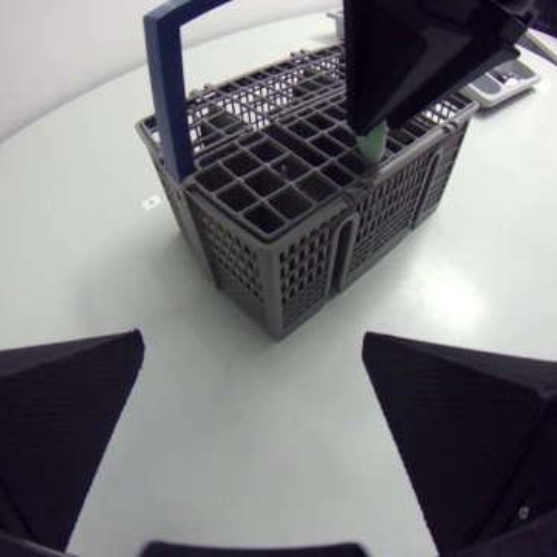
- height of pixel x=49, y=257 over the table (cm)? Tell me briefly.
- It's 0.0 cm up.
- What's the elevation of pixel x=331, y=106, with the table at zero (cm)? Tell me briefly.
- It's 12.0 cm up.
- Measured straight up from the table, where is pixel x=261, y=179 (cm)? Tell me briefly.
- It's 11.6 cm up.
